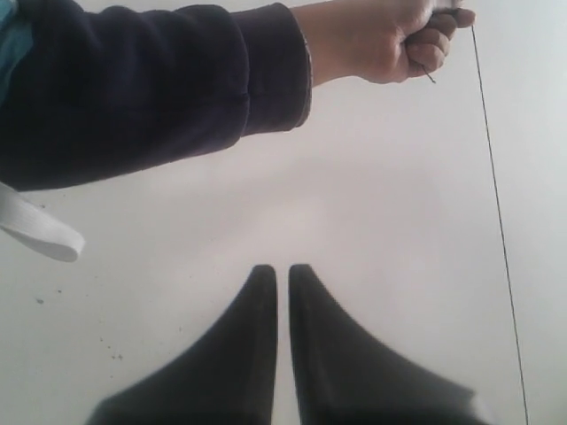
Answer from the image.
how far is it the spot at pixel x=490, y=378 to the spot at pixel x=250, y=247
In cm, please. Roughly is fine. 43
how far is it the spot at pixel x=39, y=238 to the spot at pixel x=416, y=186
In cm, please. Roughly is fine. 57
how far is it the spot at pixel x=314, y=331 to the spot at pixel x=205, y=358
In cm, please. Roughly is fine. 2
